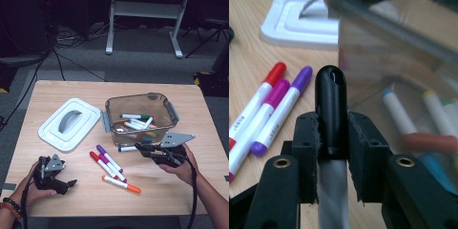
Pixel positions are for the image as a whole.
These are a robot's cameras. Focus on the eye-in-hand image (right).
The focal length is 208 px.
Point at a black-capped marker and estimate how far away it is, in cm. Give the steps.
Location: (331, 104)
Opposite edges: (316, 112), (346, 111)
Size in the image = sqrt((346 - 316)^2 + (112 - 111)^2) = 30 px
Physical size ≈ 1.6 cm
Distance from the camera = focal length * physical size / size in the image = 208 * 1.6 / 30 = 11.1 cm
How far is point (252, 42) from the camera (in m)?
0.331
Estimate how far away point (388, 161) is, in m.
0.070
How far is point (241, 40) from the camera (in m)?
0.334
